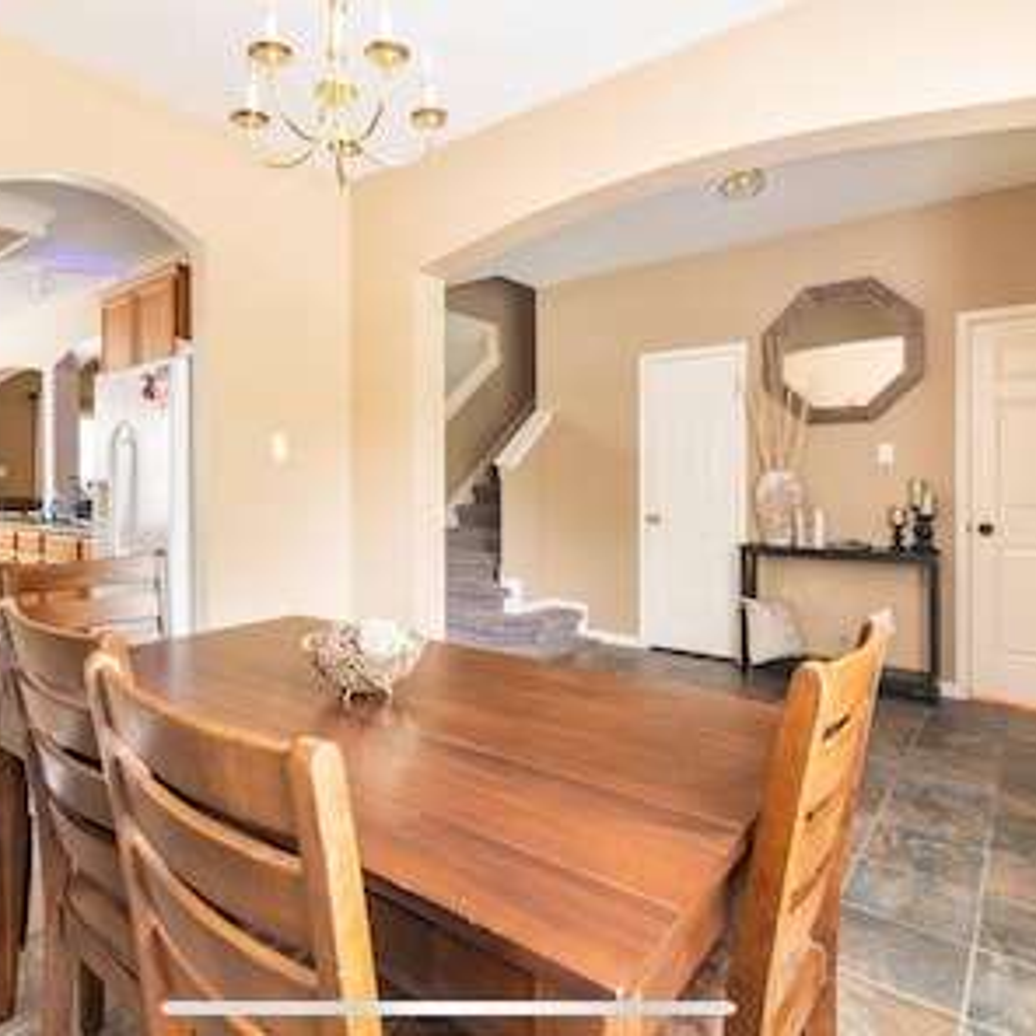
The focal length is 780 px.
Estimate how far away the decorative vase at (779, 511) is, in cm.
399.8
